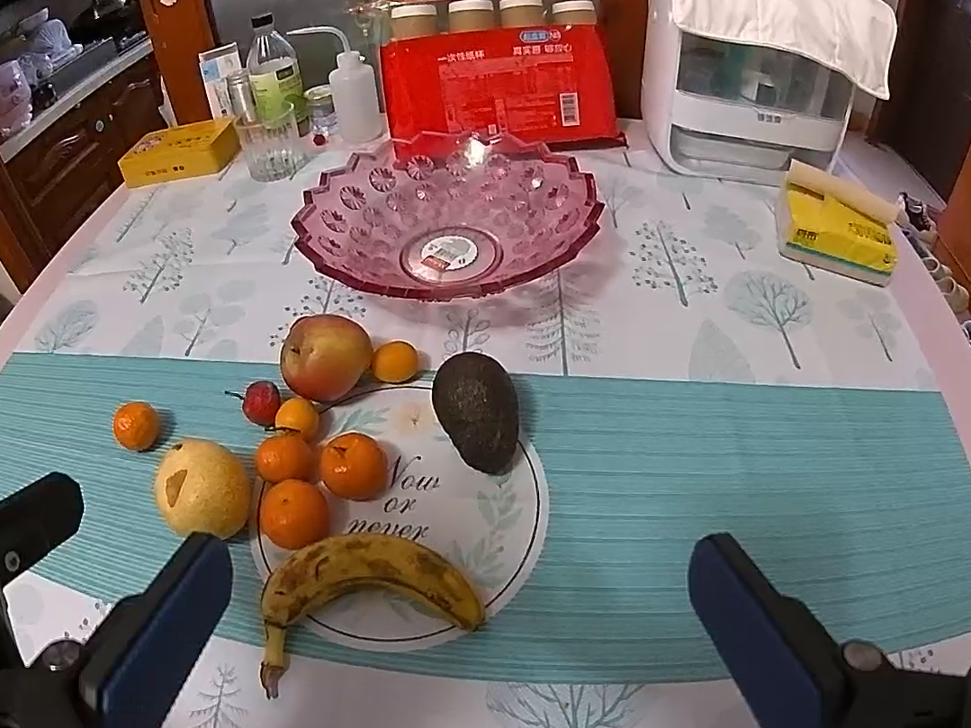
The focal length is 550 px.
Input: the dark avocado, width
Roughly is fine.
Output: 0.05 metres.
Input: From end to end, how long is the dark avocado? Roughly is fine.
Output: 0.08 metres.
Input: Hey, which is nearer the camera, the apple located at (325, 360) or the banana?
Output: The banana.
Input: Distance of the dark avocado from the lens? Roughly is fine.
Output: 0.35 metres.
